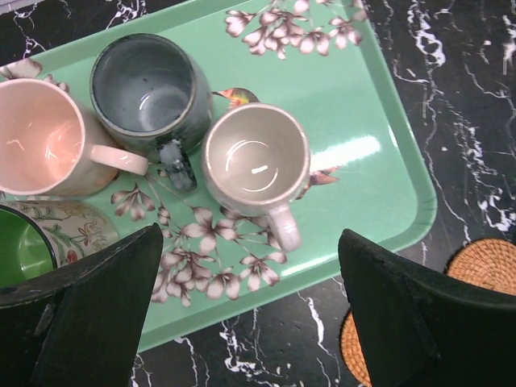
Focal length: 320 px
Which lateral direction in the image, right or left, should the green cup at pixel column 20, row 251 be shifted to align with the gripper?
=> right
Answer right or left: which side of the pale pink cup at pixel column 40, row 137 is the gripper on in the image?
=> right
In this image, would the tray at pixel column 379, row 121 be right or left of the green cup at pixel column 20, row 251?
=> right
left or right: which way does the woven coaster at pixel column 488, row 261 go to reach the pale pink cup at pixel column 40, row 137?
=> left
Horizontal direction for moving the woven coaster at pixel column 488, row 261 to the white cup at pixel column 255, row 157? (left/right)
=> left
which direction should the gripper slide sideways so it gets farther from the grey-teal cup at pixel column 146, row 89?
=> right
